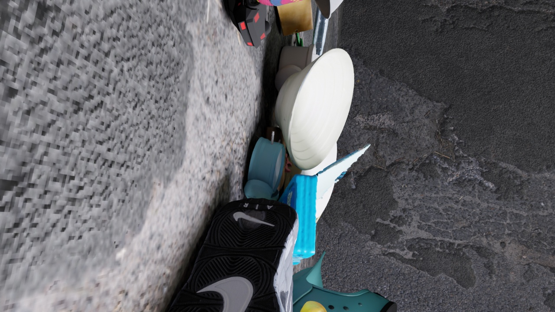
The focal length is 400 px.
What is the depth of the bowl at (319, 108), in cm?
57.2
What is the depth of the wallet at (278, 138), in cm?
62.2
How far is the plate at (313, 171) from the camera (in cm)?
76.9
